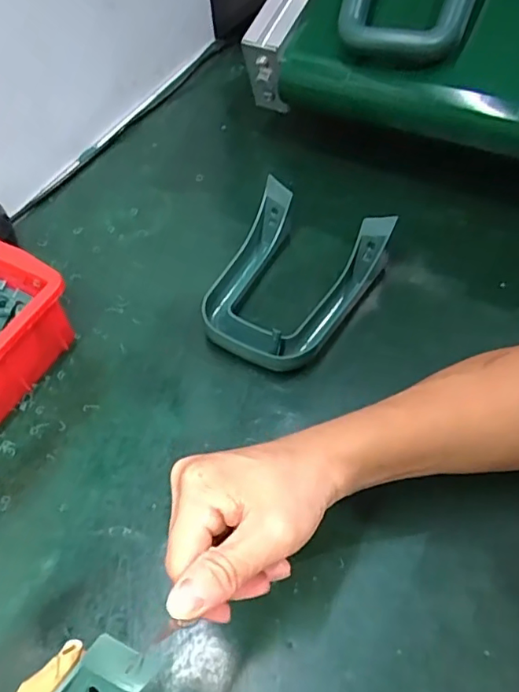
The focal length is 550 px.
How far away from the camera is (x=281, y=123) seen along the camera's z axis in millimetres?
595

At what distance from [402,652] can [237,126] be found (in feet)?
1.803

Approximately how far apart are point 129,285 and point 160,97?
1.058 feet

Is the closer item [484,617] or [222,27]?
[484,617]

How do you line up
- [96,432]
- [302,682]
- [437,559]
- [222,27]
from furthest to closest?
[222,27]
[96,432]
[437,559]
[302,682]

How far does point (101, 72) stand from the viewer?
629 mm

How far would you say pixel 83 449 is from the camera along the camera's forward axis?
422mm

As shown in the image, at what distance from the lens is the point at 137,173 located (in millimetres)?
608

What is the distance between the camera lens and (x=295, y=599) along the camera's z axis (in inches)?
14.02

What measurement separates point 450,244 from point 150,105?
0.408 meters

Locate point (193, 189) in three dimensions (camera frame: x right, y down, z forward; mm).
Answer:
(-72, -172, 602)

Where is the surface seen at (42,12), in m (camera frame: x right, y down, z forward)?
(-0.214, -0.329, 0.540)

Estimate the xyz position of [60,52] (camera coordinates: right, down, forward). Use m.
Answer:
(-0.209, -0.308, 0.576)

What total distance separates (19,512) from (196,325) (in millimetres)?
201

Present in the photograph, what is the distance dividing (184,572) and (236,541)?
0.092 ft

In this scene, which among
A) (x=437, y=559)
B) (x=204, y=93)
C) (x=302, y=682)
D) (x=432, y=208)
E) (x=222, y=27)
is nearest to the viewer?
(x=302, y=682)

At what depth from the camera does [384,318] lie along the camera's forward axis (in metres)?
0.485

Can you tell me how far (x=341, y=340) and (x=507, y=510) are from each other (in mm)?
180

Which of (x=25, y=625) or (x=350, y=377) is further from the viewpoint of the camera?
(x=350, y=377)

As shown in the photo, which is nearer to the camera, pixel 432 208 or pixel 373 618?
pixel 373 618

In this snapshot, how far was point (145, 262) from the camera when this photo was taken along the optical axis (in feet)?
1.740

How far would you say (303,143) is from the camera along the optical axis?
58.9 cm

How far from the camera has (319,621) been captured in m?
0.348
